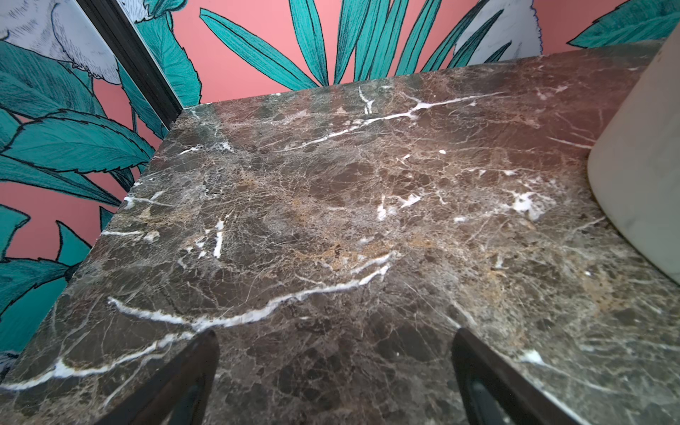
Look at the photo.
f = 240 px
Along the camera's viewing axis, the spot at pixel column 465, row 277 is 17 cm out.
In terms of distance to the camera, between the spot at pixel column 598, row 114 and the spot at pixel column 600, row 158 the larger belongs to the spot at pixel column 598, row 114.
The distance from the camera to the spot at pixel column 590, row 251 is 17 cm.
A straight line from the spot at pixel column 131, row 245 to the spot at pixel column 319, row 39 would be 34 cm long.
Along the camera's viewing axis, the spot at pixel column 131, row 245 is 23 cm out.
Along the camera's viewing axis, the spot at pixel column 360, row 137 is 28 cm out.
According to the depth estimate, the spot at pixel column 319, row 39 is 36 cm from the camera.
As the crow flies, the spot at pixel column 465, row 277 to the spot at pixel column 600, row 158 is 15 cm.
